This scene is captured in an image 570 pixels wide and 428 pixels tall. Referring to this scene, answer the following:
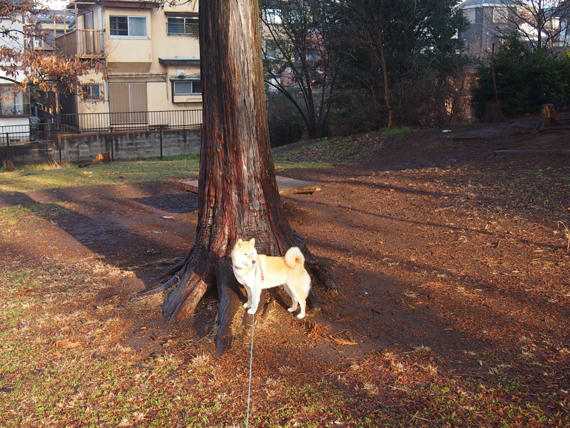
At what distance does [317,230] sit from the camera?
7789mm

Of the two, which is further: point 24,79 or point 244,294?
point 24,79

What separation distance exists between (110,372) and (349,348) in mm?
1788

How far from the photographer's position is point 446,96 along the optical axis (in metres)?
17.3

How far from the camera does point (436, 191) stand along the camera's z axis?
399 inches

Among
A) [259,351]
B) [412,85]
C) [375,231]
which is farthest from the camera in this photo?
[412,85]

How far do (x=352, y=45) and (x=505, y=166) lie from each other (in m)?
9.92

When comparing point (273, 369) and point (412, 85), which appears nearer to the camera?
point (273, 369)

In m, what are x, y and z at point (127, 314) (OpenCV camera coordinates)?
(-1.44, 0.92, 4.94)

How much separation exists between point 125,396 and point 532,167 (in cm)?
961

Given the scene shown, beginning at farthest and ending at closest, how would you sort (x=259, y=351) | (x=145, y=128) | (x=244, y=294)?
(x=145, y=128), (x=244, y=294), (x=259, y=351)

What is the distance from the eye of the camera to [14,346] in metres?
4.37

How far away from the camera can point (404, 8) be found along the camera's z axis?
19262 millimetres

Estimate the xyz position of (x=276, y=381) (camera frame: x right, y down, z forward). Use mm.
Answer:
(-63, 1141, 3741)

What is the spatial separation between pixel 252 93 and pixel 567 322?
329 cm

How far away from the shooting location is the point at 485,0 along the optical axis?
4352 cm

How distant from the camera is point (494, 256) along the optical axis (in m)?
6.43

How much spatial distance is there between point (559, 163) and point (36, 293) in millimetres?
9638

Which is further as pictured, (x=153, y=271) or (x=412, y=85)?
(x=412, y=85)

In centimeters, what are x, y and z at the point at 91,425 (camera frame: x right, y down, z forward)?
(-117, 129, 328)

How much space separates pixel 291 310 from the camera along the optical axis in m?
4.79

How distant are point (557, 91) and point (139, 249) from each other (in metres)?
14.6

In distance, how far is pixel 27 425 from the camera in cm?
327
